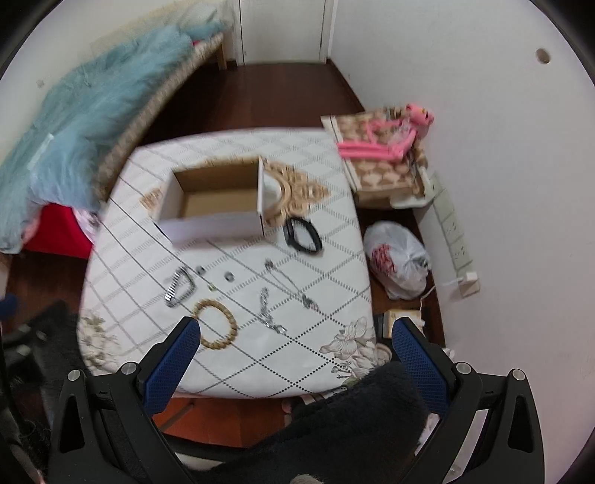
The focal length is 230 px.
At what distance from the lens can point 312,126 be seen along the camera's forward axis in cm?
125.1

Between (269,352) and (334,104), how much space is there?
1.658 meters

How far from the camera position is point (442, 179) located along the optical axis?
25.95 inches

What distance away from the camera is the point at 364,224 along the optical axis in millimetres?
916

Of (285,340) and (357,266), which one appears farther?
(357,266)

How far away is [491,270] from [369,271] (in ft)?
1.510

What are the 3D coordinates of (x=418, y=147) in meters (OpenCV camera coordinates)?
(0.485, -0.414, 0.741)

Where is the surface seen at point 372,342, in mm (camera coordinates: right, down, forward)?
(120, 139, 327)

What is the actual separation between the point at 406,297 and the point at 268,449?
2.343ft

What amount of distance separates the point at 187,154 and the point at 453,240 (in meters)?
0.838

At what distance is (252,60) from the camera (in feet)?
5.731

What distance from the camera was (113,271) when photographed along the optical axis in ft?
1.164

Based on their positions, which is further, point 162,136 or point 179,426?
point 162,136

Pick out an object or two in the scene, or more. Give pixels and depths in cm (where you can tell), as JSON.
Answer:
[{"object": "thin silver necklace", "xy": [307, 301]}, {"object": "white plastic bag", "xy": [400, 260], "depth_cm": 68.3}]

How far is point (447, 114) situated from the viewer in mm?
544

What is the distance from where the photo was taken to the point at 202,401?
62.4 centimetres

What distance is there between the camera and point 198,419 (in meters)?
0.591
